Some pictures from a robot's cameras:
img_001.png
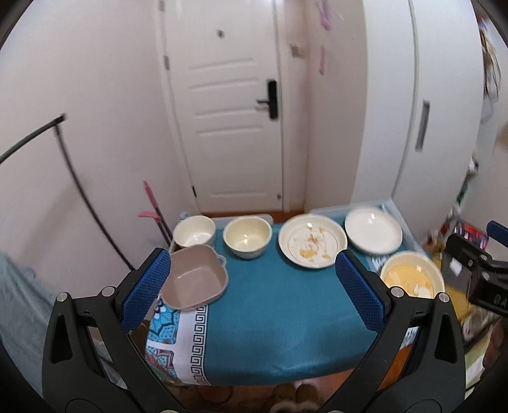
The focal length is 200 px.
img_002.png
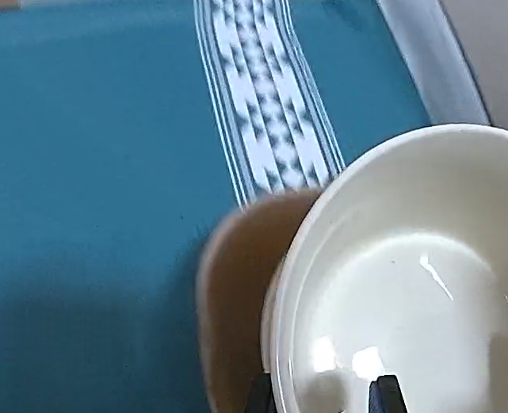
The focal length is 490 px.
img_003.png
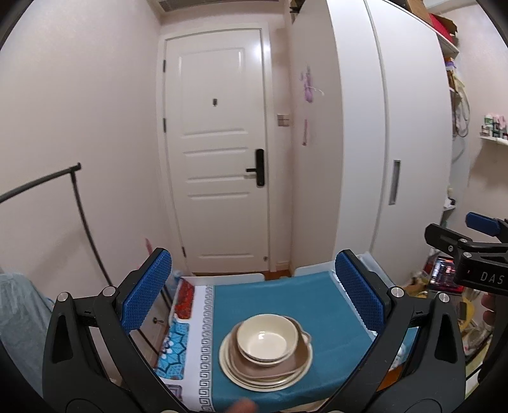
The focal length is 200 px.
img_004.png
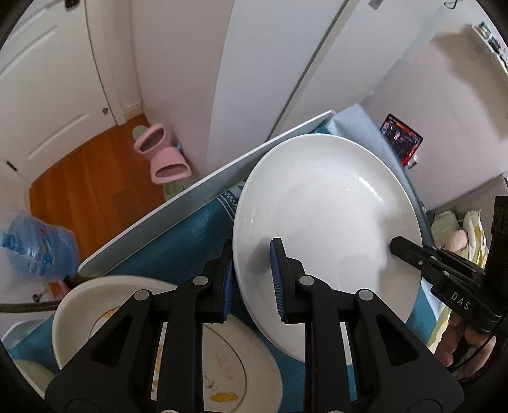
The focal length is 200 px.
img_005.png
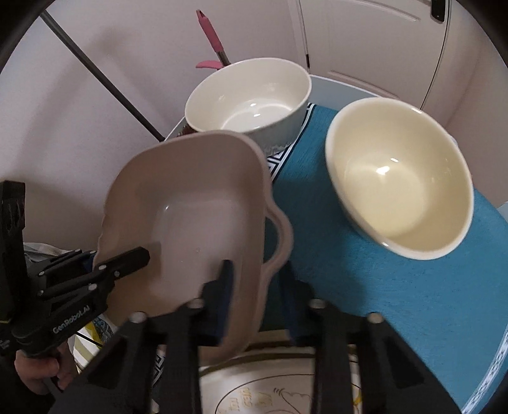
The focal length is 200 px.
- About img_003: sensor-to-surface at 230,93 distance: 1127 mm
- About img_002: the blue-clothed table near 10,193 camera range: 215 mm
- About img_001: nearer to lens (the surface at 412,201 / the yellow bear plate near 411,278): the yellow bear plate near 411,278
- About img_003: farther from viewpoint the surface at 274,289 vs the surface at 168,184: the surface at 168,184
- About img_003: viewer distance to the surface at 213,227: 1359 mm
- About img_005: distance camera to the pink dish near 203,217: 144 mm
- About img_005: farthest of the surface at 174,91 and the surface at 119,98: the surface at 174,91
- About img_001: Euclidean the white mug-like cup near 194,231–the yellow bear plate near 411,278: 521 mm
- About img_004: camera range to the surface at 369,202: 175 mm
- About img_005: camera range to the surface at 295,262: 121 mm
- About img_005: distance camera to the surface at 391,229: 107 mm
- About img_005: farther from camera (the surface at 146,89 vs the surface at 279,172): the surface at 146,89
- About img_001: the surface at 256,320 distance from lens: 288 mm
